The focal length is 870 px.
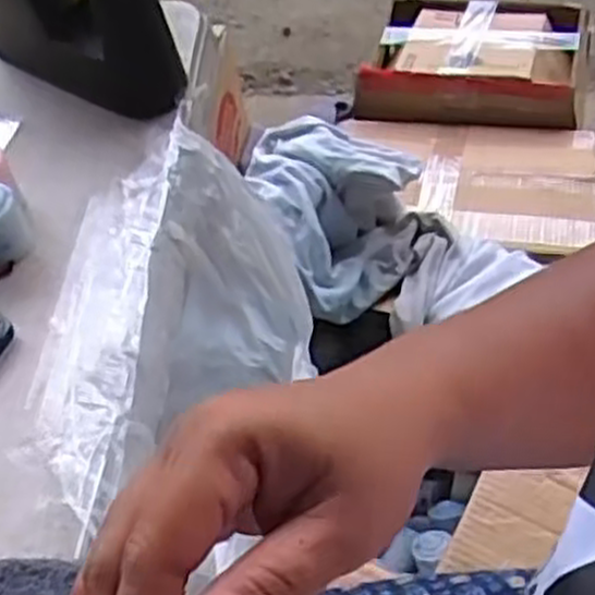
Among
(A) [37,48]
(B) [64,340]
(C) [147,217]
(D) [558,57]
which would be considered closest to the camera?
(B) [64,340]

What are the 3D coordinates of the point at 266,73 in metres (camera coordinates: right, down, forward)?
(-0.067, -0.513, 2.017)

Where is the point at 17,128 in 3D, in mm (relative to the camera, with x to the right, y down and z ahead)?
(-195, -120, 646)

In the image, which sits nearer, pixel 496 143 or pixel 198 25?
pixel 198 25

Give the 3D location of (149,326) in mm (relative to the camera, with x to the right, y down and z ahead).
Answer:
(-85, 17, 528)

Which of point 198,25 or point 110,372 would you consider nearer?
point 110,372

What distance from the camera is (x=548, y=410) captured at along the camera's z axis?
0.332 m

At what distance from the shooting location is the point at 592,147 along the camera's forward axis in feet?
4.012

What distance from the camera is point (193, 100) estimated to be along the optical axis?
641 millimetres

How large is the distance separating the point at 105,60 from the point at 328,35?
1562 millimetres

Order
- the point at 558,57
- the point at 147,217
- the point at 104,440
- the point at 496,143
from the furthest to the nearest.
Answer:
the point at 558,57 > the point at 496,143 > the point at 147,217 > the point at 104,440

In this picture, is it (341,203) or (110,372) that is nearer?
(110,372)

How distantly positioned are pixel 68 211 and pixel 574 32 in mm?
1043

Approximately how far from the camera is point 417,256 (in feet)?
2.901

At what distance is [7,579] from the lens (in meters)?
0.405

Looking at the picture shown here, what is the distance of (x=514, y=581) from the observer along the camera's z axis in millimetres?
488

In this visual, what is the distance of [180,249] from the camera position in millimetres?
573

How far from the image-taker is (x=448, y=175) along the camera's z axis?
1217 millimetres

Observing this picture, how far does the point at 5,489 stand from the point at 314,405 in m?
0.241

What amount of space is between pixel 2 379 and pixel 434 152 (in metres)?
0.951

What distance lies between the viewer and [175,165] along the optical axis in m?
0.598

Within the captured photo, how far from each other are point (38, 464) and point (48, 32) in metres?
0.322

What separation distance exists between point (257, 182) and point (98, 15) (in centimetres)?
30.8
